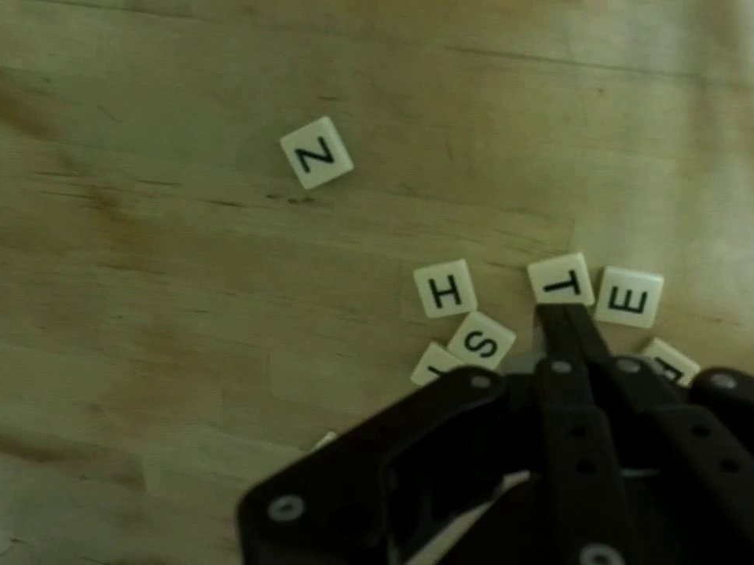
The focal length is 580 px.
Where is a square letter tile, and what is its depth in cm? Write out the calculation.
Position in the image: (314, 150)
Endpoints: (303, 127), (329, 180)
Size in the image = √((329 - 303)² + (180 - 127)²) = 59 px
Actual size ≈ 1.9 cm
Distance = focal length · actual size / size in the image = 580 · 1.9 / 59 = 18.7 cm
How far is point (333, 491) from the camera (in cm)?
8.9
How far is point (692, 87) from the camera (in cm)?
16.5
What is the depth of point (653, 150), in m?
0.173
